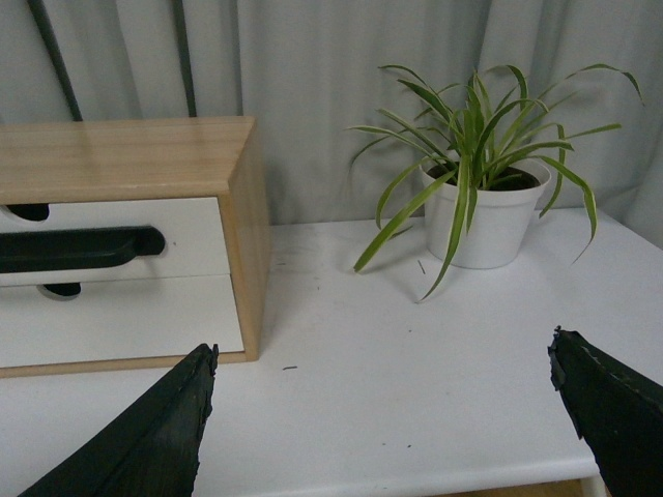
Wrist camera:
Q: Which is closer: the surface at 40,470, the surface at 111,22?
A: surface at 40,470
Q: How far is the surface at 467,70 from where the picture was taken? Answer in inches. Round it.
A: 25
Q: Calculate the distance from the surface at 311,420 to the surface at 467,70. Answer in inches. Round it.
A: 22
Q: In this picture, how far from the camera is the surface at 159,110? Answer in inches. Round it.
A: 24
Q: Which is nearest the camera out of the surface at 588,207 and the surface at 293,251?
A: surface at 588,207
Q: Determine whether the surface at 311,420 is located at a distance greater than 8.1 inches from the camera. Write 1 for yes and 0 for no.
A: 1
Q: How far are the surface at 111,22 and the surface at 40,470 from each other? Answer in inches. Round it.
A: 21
